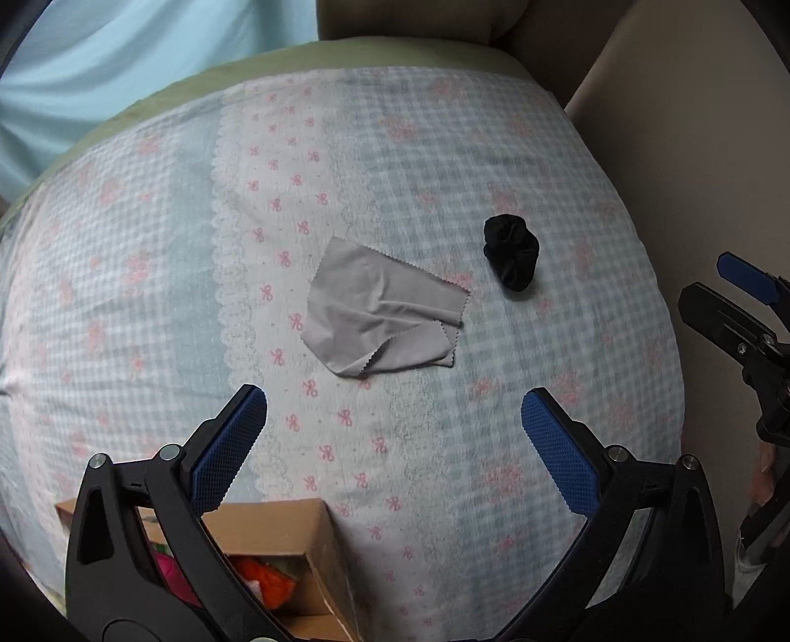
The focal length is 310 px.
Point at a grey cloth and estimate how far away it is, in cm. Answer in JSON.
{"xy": [379, 313], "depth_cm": 27.5}
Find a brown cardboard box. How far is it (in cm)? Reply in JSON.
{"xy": [267, 529], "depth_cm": 16.5}
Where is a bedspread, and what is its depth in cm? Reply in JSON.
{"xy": [157, 270], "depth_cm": 25.9}
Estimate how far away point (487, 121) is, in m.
0.347
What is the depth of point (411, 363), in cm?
26.5
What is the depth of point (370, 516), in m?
0.231
